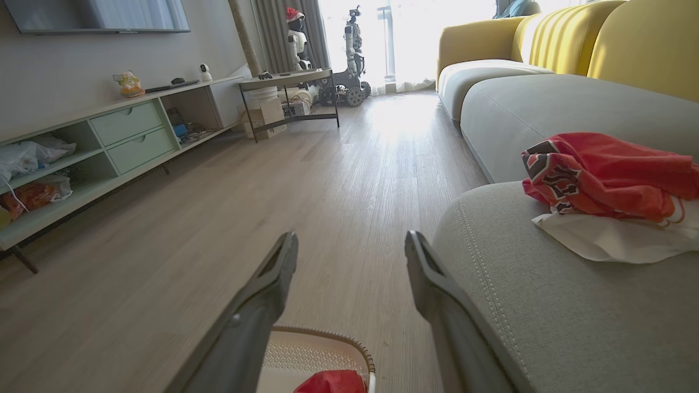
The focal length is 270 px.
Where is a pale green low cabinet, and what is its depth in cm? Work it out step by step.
Position in the image: (109, 142)
Edge pixels: (97, 133), (158, 114)
Size in pixels = √((158 − 97)² + (133 − 114)²) = 64 px
Actual size ≈ 35.1 cm
Depth = focal length × actual size / size in pixels = 270 × 35.1 / 64 = 148.1 cm
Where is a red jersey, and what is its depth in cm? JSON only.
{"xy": [600, 177], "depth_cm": 27.6}
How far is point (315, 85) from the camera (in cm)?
361.2
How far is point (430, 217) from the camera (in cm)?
103.1
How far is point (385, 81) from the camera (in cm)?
384.2
